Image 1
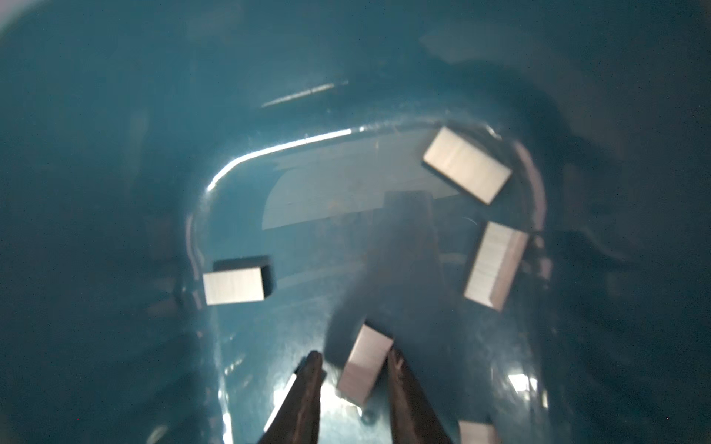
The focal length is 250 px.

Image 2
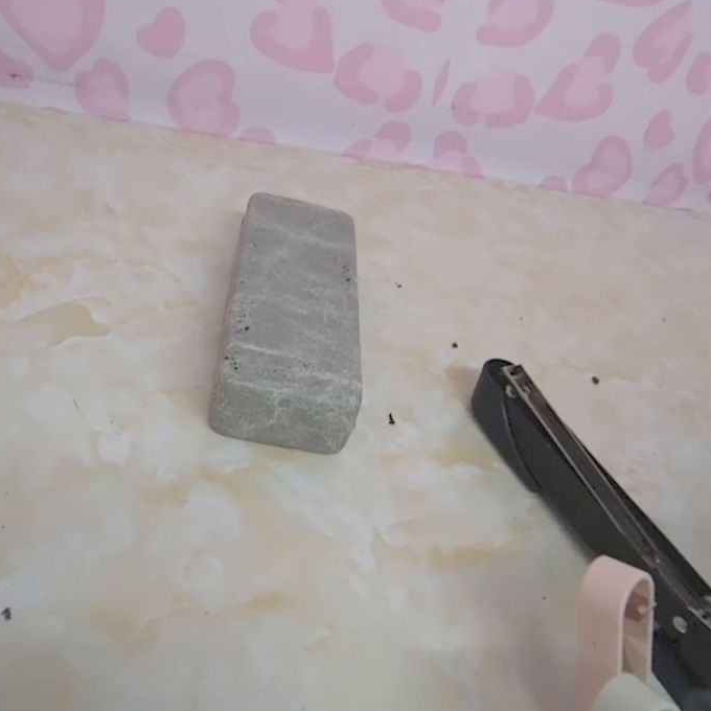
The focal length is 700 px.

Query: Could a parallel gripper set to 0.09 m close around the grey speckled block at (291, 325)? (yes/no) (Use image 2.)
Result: yes
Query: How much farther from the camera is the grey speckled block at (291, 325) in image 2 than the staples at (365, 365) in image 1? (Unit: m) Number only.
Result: 0.243
